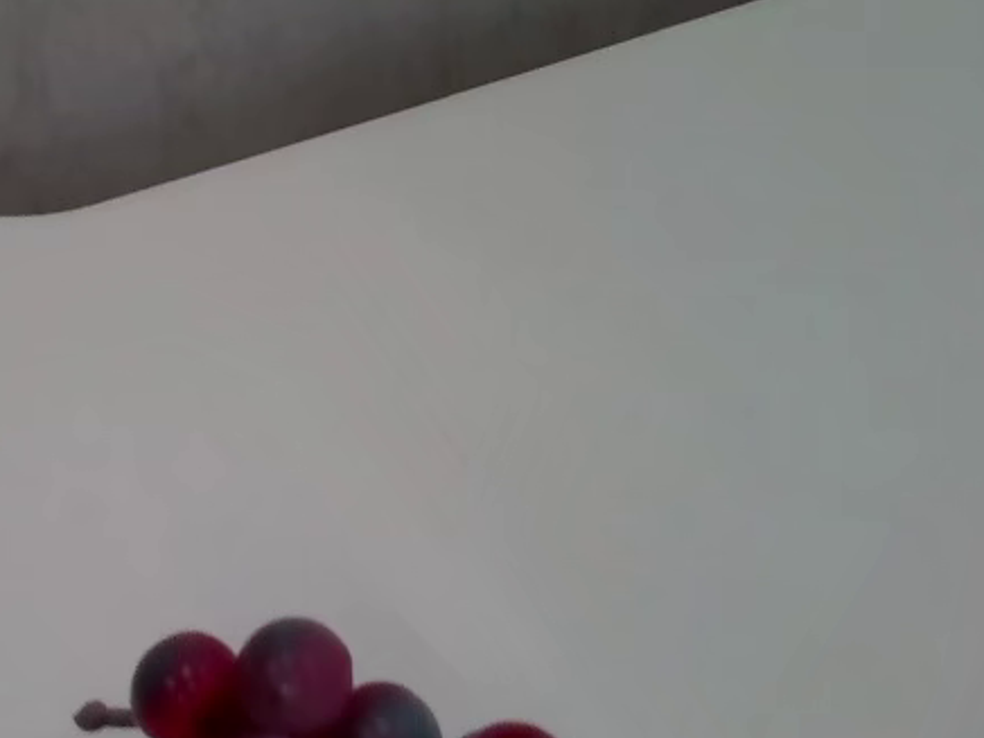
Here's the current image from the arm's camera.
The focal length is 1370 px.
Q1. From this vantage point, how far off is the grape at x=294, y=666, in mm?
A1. 217 mm

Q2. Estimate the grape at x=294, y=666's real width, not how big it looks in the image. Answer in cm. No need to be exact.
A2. 2 cm

